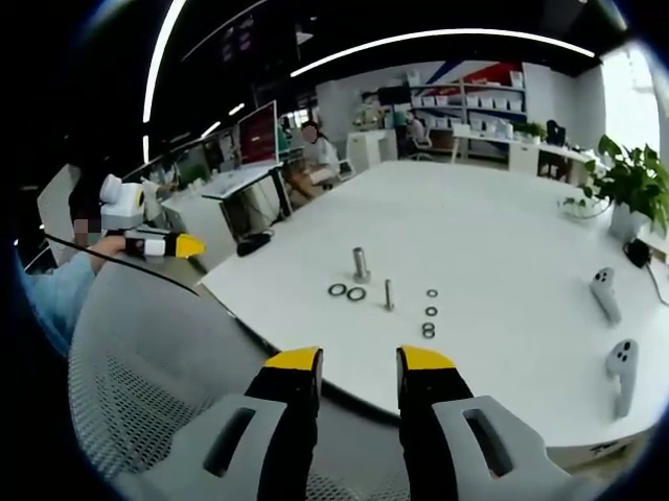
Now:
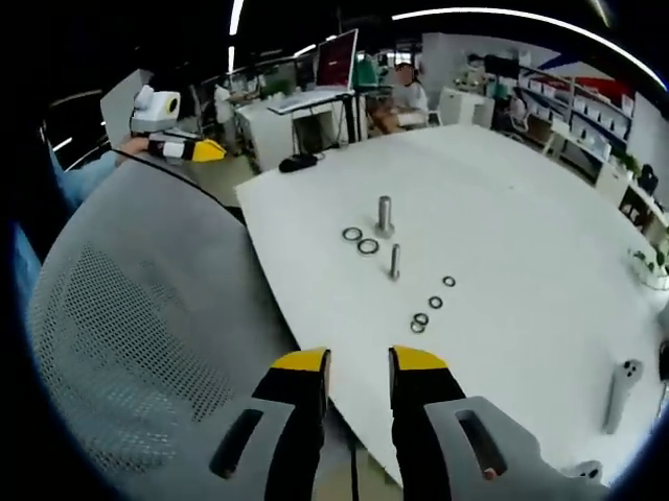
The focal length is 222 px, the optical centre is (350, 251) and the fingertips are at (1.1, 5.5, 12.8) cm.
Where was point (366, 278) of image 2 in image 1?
[364, 318]
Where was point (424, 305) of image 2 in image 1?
[423, 316]
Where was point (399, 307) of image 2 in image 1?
[403, 328]
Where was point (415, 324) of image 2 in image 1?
[426, 331]
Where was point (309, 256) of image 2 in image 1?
[309, 319]
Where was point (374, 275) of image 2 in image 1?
[371, 313]
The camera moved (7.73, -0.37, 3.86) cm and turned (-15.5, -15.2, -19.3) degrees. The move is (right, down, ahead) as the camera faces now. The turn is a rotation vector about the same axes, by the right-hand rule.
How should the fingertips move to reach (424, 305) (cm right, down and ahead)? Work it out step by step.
In image 1: (423, 316)
Lens distortion: small
With the camera's turn undone = (423, 316) rotated by (15.5, 15.2, 19.3) degrees = (470, 290)
Disparity in x = 470 − 424 = 46 px
Pixels from centre = 470 − 350 = 120 px
Depth = (focal length × move right − pixels from centre × move ahead) / disparity = (222 × 7.73 − 120 × 3.86) / 46 = (1716.06 − 463.2) / 46 = 1252.86 / 46 = 27.2 cm
Right of the camera ≈ 9.6 cm
Down from the camera ≈ 7.0 cm
From the fingertips = (right, down, depth) − fingertips = (9.6, 7.0, 27.2) − (1.1, 5.5, 12.8) = (8.5, 1.5, 14.4) cm
Between the fingers? no
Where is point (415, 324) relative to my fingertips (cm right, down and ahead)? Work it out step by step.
In image 1: (426, 331)
Lens distortion: small
With the camera's turn undone = (426, 331) rotated by (15.5, 15.2, 19.3) degrees = (466, 305)
Disparity in x = 466 − 415 = 51 px
Pixels from centre = 466 − 350 = 116 px
Depth = (focal length × move right − pixels from centre × move ahead) / disparity = (222 × 7.73 − 116 × 3.86) / 51 = (1716.06 − 447.76) / 51 = 1268.3 / 51 = 24.9 cm
Right of the camera ≈ 7.8 cm
Down from the camera ≈ 8.8 cm
From the fingertips = (right, down, depth) − fingertips = (7.8, 8.8, 24.9) − (1.1, 5.5, 12.8) = (6.7, 3.3, 12.1) cm
Between the fingers? no
